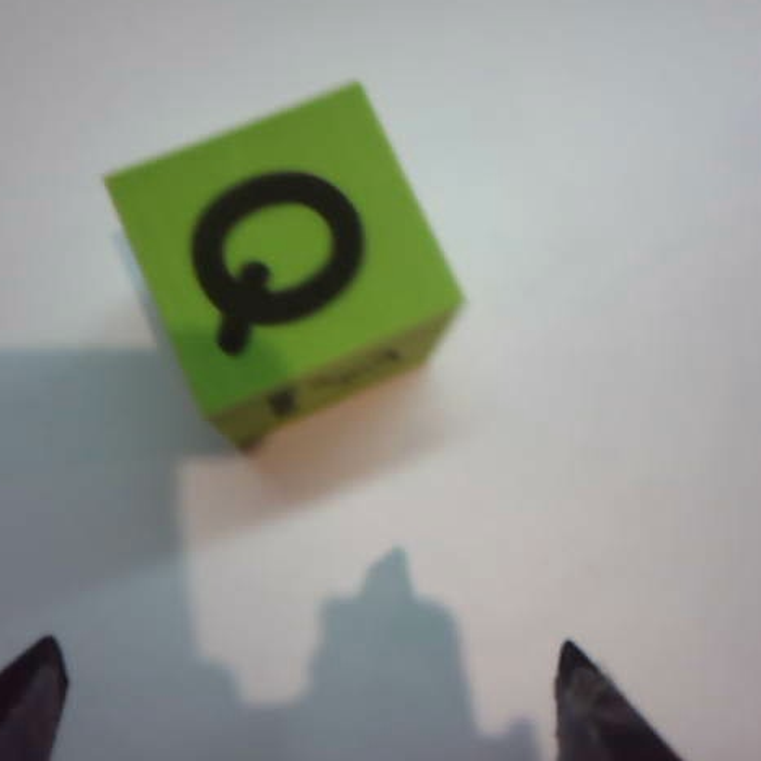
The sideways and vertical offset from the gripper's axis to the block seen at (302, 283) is 1 centimetre to the left and 3 centimetres up.
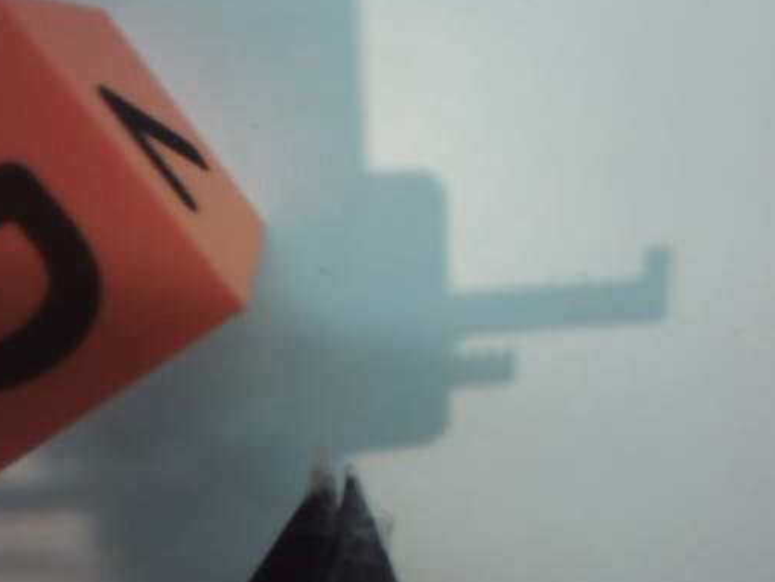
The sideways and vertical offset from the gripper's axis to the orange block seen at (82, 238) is 3 centimetres to the left and 3 centimetres up.
